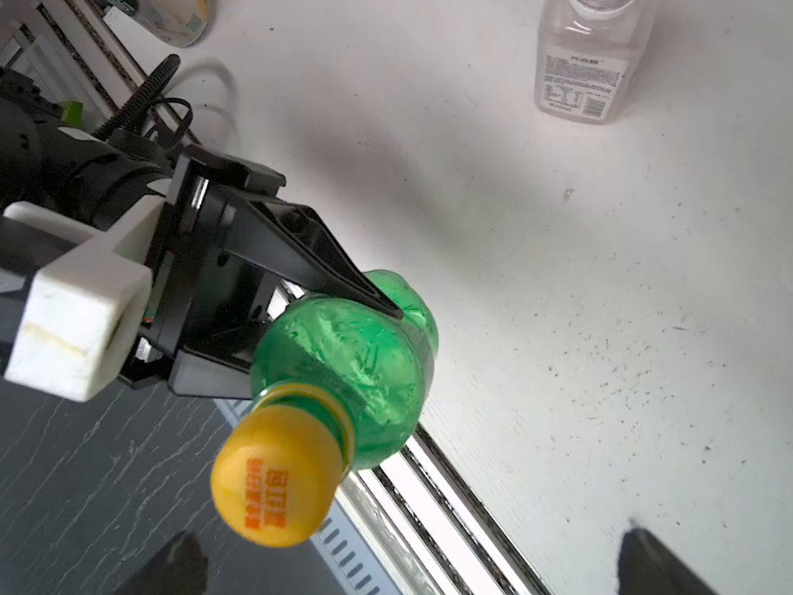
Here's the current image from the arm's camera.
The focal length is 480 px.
I'm about to grab the yellow cap @ column 280, row 469. How wide is it? 2.7 cm
What's the depth to the yellow cap @ column 280, row 469? 10.9 cm
Can you tell how far the bottle @ column 341, row 370 is from the camera? 15.9 cm
